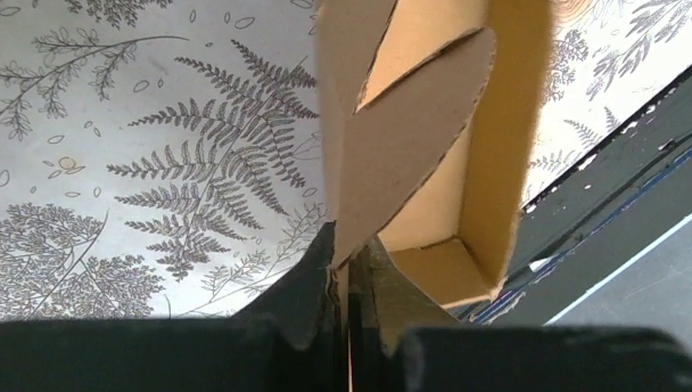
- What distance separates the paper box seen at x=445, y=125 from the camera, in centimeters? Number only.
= 9.7
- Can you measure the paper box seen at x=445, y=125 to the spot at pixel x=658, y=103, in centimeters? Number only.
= 28.4
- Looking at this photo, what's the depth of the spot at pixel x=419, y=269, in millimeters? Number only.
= 312
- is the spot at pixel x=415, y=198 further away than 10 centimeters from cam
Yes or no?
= yes
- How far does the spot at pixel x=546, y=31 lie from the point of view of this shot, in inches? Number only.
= 8.6
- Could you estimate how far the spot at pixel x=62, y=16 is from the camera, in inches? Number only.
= 8.4
